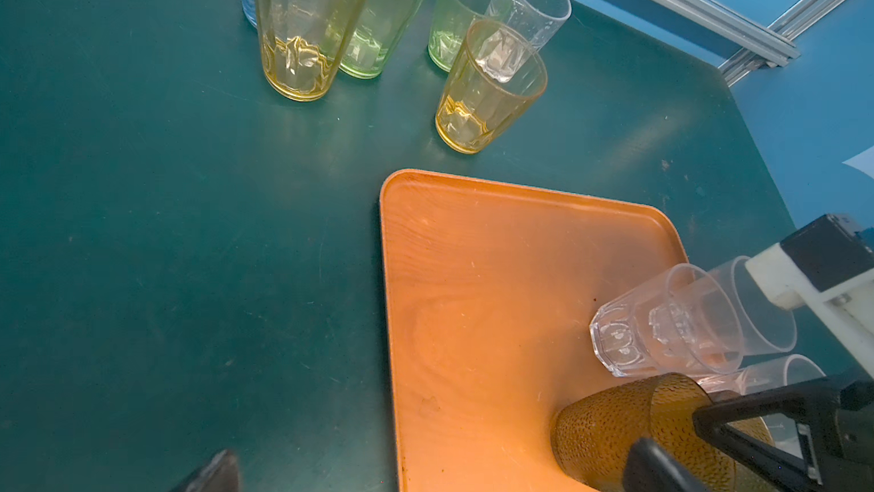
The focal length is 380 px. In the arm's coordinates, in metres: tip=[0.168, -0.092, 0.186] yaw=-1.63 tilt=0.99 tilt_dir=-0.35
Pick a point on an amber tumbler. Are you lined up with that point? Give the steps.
Amber tumbler: at (603, 423)
Where the gripper would land if it went straight down: (312, 455)
Offset right in the image ≈ 0.181 m
Offset up in the image ≈ 0.017 m
Image right, in the arm's axes = (cos(yaw), sin(yaw)) = (cos(-1.63), sin(-1.63)) = (-0.059, -0.998)
Image up, in the arm's axes = (-sin(yaw), cos(yaw)) = (0.998, -0.059)
Move = offset right × image right + offset up × image up = 0.181 × (-0.059, -0.998) + 0.017 × (0.998, -0.059) = (0.006, -0.182) m
Target = tip + move = (0.168, -0.092) + (0.006, -0.182) = (0.174, -0.274) m
Distance to move = √(0.006² + (-0.182)²) = 0.182 m
Lined up (within 0.02 m)? 0.182 ≥ 0.02, so no
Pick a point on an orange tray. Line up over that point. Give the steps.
Orange tray: at (508, 261)
Where the gripper would land if it went straight down: (312, 455)
Offset right in the image ≈ 0.158 m
Offset up in the image ≈ 0.147 m
Image right, in the arm's axes = (cos(yaw), sin(yaw)) = (cos(-1.63), sin(-1.63)) = (-0.059, -0.998)
Image up, in the arm's axes = (-sin(yaw), cos(yaw)) = (0.998, -0.059)
Move = offset right × image right + offset up × image up = 0.158 × (-0.059, -0.998) + 0.147 × (0.998, -0.059) = (0.137, -0.166) m
Target = tip + move = (0.168, -0.092) + (0.137, -0.166) = (0.305, -0.258) m
Distance to move = √(0.137² + (-0.166)²) = 0.215 m
Already lined up (within 0.02 m)? 0.215 ≥ 0.02, so no
